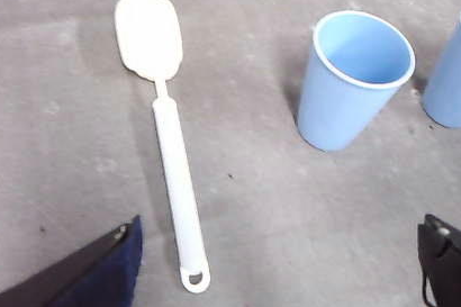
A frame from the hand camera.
Forward gap along the gripper's pointing direction between gripper tips and the cup at [361, 60]? In millimetres, please. -> 326
gripper has to go left to reach the cup at [361, 60]? -> no
